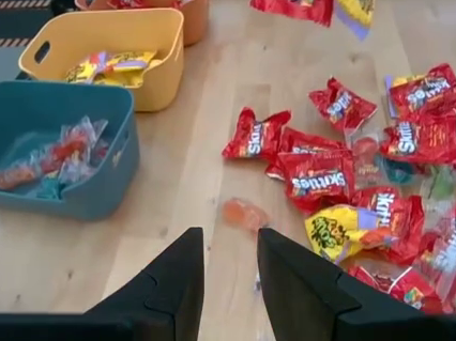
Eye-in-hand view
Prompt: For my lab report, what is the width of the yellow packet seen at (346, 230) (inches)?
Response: ~1.8 inches

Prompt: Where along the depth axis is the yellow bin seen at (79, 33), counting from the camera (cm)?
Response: ~51.6 centimetres

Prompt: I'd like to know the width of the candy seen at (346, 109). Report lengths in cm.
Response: ~5.9 centimetres

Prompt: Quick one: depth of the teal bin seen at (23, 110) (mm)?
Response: ~435 millimetres

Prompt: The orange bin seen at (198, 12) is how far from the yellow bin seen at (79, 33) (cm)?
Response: ~18.1 centimetres

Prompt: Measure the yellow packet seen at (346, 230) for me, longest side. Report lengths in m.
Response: ~0.066 metres

